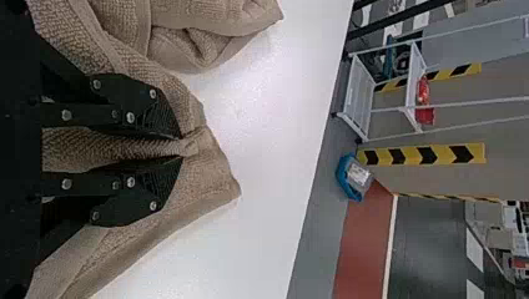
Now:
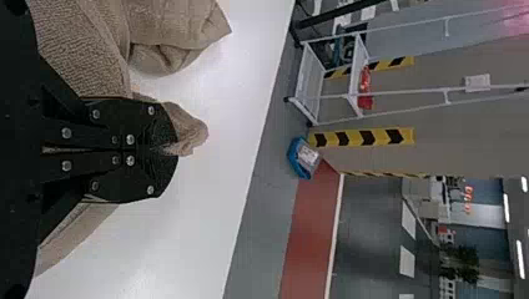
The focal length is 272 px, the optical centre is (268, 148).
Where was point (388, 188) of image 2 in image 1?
[449, 212]
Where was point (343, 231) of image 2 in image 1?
[398, 259]
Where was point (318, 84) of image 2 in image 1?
[368, 97]
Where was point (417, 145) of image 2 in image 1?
[489, 164]
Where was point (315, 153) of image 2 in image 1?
[366, 172]
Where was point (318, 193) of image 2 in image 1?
[369, 216]
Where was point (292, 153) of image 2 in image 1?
[341, 172]
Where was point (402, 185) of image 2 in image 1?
[465, 209]
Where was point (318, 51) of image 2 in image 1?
[368, 64]
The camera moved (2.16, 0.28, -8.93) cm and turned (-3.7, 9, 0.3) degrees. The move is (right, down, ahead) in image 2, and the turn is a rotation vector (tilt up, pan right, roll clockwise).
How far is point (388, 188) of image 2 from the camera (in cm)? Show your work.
Match in image 1: (449, 212)
Lens distortion: small
Corrected for the turn = (449, 212) rotated by (3.7, -9, -0.3) degrees = (391, 188)
Disparity in x = 391 - 388 = 3 px, too small to triangulate
Depth by eye: about 483.4 cm
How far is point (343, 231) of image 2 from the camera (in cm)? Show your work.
Match in image 1: (398, 259)
Lens distortion: small
Corrected for the turn = (398, 259) rotated by (3.7, -9, -0.3) degrees = (347, 233)
Disparity in x = 347 - 343 = 4 px, too small to triangulate
Depth by eye: about 298.6 cm
